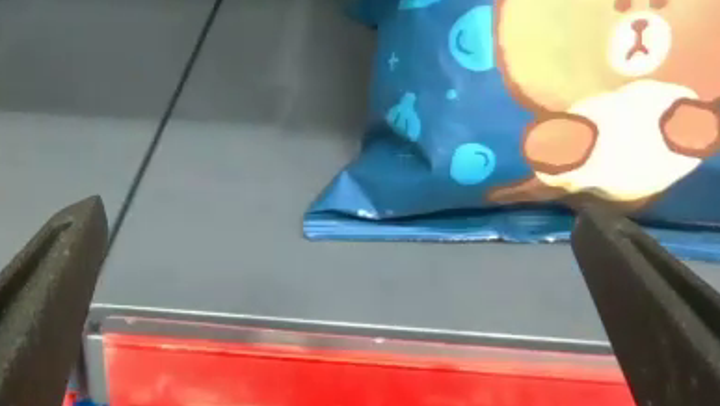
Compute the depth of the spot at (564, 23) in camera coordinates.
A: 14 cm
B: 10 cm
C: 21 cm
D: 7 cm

C

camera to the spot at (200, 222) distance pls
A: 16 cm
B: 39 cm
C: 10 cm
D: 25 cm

D

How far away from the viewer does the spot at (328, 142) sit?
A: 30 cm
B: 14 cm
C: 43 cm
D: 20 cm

A

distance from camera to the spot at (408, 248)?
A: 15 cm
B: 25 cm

B

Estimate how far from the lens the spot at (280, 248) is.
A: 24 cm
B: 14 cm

A

